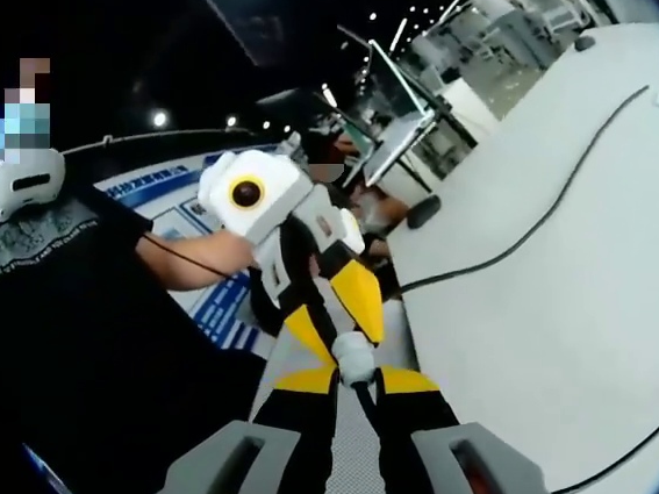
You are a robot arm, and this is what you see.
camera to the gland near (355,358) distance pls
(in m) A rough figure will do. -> 0.11
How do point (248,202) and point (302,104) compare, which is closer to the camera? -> point (248,202)
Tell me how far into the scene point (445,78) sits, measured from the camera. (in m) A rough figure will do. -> 3.74
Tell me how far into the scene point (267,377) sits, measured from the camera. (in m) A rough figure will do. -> 0.27
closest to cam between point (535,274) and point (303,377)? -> point (303,377)
